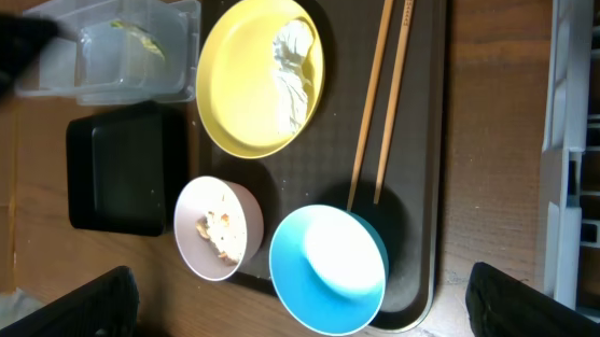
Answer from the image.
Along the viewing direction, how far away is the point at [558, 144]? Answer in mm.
198

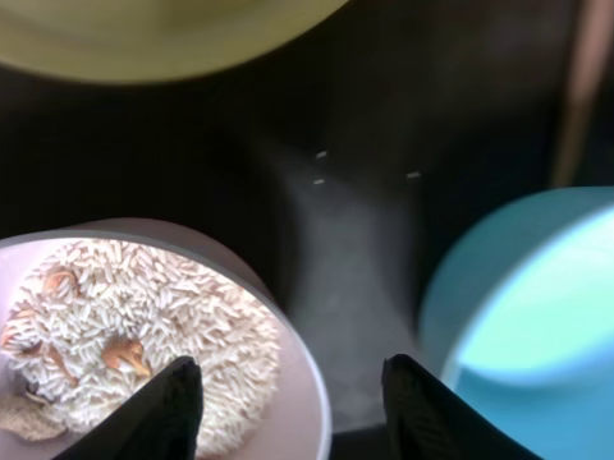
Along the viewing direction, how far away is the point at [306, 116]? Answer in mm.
129

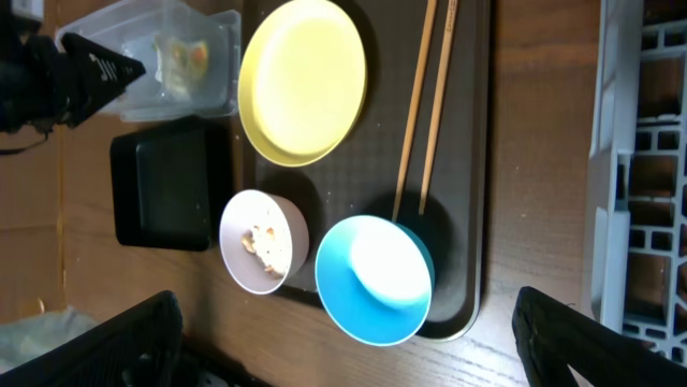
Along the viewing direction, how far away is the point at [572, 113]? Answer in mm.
266

